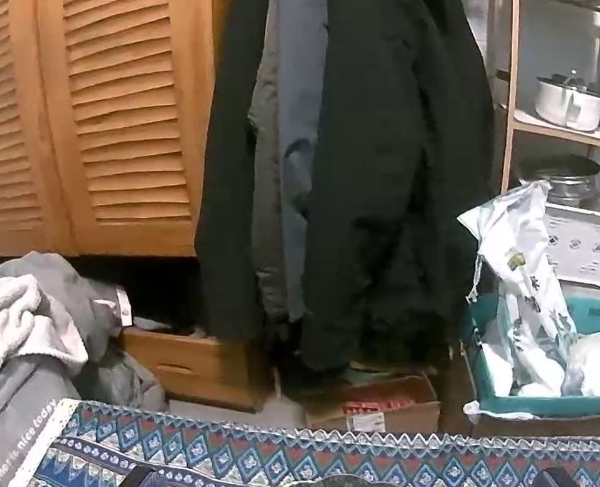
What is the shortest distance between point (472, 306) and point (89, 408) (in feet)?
2.213

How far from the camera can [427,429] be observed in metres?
0.797

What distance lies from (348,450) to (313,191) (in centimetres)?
35.8

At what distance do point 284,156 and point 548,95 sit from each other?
0.568 meters

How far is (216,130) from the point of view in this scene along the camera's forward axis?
68.2cm

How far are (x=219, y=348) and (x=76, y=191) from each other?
0.472 m

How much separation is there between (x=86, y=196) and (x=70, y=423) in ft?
1.609

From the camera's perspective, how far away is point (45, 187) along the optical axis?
861 millimetres

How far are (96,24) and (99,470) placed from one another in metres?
0.743

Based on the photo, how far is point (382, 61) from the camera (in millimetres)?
586

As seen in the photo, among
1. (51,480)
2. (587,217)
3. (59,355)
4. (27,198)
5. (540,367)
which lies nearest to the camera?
(51,480)

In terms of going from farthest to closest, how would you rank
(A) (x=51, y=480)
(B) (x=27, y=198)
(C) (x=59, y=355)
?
(B) (x=27, y=198) > (C) (x=59, y=355) > (A) (x=51, y=480)

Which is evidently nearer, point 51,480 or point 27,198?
point 51,480

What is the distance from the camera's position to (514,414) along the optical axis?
0.575 meters

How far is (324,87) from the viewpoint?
1.967 feet

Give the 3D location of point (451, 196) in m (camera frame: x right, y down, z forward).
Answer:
(0.233, -0.081, 0.657)

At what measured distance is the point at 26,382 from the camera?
0.523 metres

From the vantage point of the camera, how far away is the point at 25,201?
2.949ft

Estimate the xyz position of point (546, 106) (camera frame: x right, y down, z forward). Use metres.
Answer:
(0.491, -0.313, 0.783)

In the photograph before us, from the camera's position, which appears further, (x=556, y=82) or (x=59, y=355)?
(x=556, y=82)

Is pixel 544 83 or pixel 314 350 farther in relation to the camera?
pixel 544 83

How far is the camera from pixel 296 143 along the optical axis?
0.629 m

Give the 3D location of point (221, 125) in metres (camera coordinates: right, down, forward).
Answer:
(-0.126, -0.191, 0.677)
